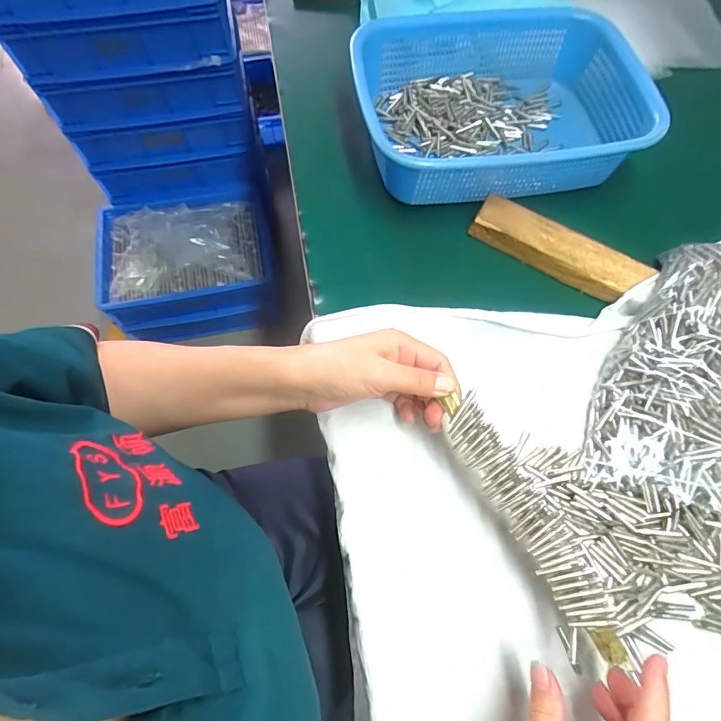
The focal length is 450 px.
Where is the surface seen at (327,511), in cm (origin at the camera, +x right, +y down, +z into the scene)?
(-3.3, 15.3, 44.5)

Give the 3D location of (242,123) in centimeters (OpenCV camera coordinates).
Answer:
(-26.9, -53.9, 104.2)

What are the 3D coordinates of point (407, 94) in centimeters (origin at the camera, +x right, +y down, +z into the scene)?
(5.2, -29.2, 50.0)

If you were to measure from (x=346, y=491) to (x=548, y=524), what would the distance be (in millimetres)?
145

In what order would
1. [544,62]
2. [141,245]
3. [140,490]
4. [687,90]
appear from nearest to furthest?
[140,490]
[544,62]
[687,90]
[141,245]

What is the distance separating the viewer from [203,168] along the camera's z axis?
1.13 meters

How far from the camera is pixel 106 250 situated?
3.682 feet

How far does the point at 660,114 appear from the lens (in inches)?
16.21

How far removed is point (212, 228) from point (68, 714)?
1.07 m

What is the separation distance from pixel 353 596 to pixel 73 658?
195 mm

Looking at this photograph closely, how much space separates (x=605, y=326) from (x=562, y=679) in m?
0.28

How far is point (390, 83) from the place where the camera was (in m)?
0.51

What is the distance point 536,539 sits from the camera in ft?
0.94

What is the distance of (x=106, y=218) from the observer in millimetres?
1123

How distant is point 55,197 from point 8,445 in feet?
5.60

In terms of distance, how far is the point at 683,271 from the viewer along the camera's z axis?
1.246ft

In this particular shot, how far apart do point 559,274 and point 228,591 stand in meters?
0.38

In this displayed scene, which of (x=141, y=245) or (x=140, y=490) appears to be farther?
(x=141, y=245)

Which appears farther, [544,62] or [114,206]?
[114,206]

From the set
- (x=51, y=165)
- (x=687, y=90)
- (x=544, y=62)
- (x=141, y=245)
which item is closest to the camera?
(x=544, y=62)

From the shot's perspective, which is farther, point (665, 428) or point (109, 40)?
point (109, 40)

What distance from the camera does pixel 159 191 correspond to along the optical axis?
1.16 metres

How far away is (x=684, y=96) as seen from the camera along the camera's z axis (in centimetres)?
58.1
